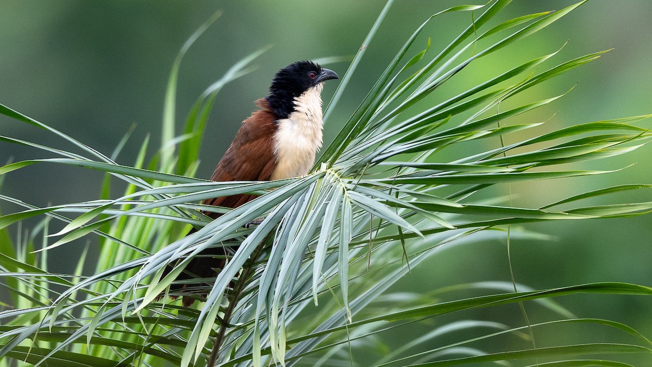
The distance between the lens and the spot at (614, 145) is 70 cm.
The distance separating the bird located at (267, 150) and the spot at (293, 76) is roughly 18 cm.
The estimated depth of the bird from the camera is 106 cm.
Along the camera's viewing axis, the spot at (293, 76) is 120 cm out.
The camera sees the spot at (300, 126) at a depth of 110 cm.
From the look of it, the spot at (485, 174) is 67 cm from the camera.
